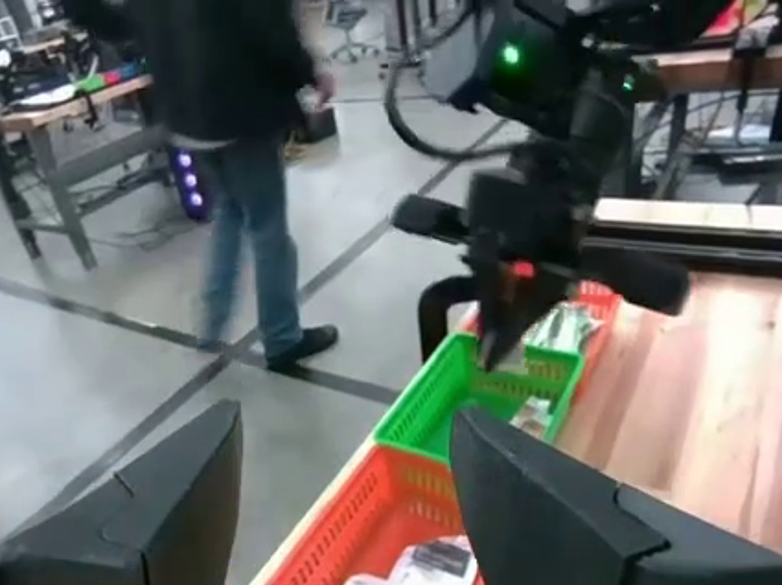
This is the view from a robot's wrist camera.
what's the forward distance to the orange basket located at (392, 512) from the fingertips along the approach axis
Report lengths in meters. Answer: 0.273 meters
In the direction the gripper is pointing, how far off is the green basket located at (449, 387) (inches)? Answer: 14.9 inches
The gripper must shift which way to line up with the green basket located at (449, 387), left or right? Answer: Right
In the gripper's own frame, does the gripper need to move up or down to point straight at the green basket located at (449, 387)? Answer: Down
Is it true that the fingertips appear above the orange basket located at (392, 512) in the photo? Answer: Yes
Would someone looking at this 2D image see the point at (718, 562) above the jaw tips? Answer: No
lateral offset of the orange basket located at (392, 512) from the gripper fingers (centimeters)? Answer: Right by 5.5 centimeters
